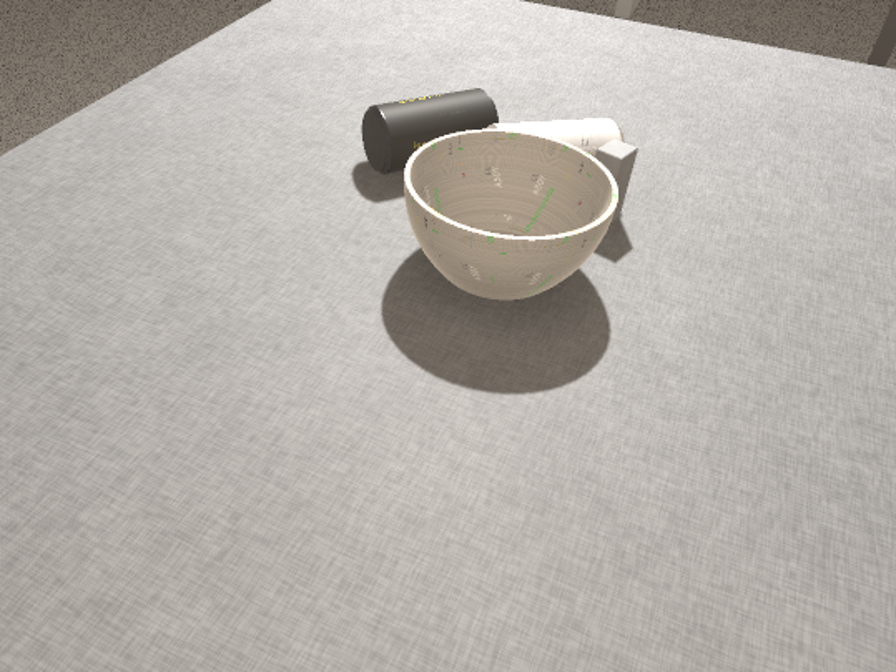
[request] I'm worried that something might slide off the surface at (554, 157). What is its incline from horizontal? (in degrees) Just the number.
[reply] 84
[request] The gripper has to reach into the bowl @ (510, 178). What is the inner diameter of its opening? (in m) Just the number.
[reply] 0.157
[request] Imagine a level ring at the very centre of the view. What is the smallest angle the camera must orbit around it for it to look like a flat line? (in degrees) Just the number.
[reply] 41
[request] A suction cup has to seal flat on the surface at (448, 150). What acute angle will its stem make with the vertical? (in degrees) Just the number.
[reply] 85
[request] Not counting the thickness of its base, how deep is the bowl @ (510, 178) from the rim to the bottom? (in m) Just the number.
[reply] 0.080
